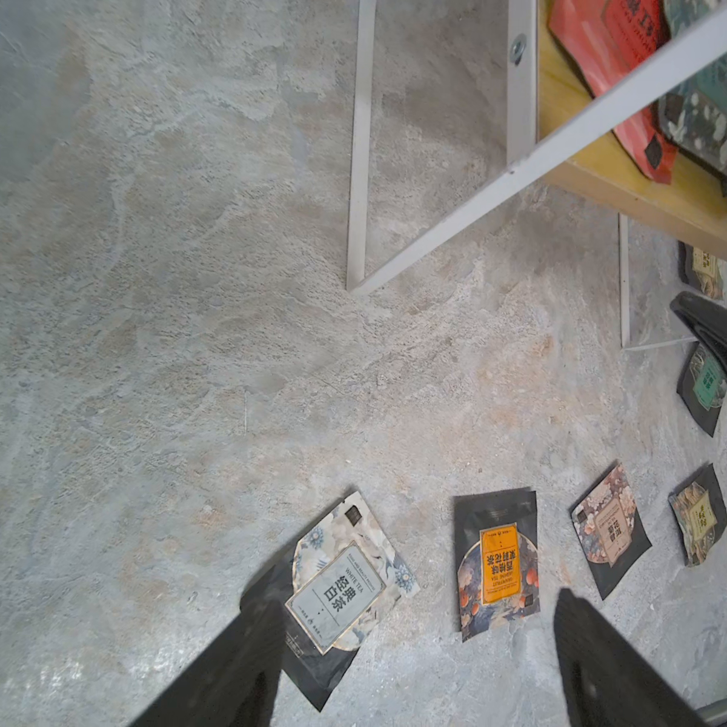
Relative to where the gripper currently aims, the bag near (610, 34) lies 0.064 m right and 0.124 m up.
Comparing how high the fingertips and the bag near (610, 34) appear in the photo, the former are lower.
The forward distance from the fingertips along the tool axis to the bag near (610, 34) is 0.109 m.
